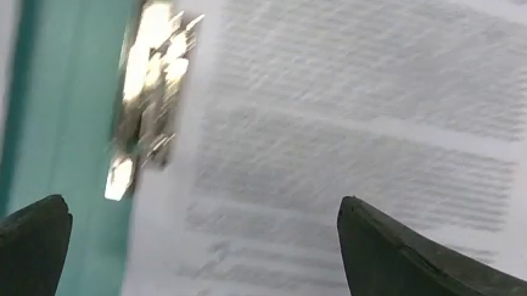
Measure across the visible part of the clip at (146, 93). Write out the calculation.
Real size ≈ 2.6 cm
Edges: (122, 88), (178, 100)
Size in pixels = √((178 − 122)² + (100 − 88)²) = 57 px
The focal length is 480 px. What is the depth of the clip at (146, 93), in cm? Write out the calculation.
Depth = focal length × real size / size in pixels = 480 × 2.6 / 57 = 21.9 cm
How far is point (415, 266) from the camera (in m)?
0.091
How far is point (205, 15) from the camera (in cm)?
22.5
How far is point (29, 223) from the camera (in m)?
0.119
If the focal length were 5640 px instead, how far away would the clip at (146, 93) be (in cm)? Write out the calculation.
Depth = focal length × real size / size in pixels = 5640 × 2.6 / 57 = 257.3 cm
